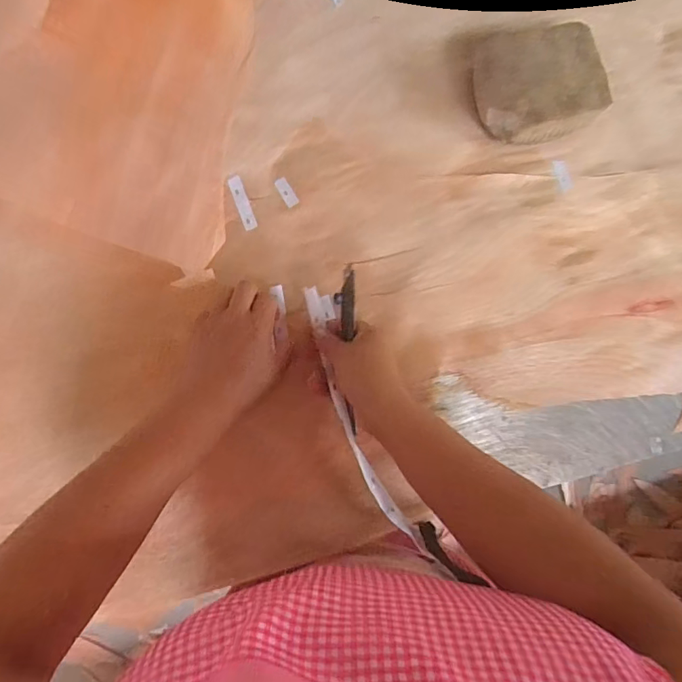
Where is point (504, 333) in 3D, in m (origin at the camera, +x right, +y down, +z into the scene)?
(0.168, -0.008, 0.486)

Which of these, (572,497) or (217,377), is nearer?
(217,377)

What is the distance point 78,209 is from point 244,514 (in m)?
0.353

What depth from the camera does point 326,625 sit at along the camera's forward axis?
0.225m

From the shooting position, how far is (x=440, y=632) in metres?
0.221

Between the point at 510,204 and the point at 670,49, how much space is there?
27.3 cm

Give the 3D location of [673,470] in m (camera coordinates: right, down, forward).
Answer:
(0.935, 0.365, 1.325)

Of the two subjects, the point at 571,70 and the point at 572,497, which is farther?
the point at 572,497

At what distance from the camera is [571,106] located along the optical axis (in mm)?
469

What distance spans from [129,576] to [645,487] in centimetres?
142.8

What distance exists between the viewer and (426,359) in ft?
1.566

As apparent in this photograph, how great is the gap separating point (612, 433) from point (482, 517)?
24.6 centimetres

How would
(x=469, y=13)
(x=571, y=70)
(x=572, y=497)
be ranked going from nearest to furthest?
(x=571, y=70)
(x=469, y=13)
(x=572, y=497)

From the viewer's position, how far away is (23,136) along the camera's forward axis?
1.622ft

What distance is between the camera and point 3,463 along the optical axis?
0.455m

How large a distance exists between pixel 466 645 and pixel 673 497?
5.086 feet

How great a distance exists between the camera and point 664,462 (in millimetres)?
1316

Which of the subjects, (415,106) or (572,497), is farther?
(572,497)

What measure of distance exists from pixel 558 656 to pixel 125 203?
0.506 meters

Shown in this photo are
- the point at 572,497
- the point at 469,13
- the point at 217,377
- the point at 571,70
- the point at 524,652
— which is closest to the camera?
the point at 524,652

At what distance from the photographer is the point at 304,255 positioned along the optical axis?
48.3cm

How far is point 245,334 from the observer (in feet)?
1.324

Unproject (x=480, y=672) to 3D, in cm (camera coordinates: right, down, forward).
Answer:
(5.9, 14.1, 20.0)
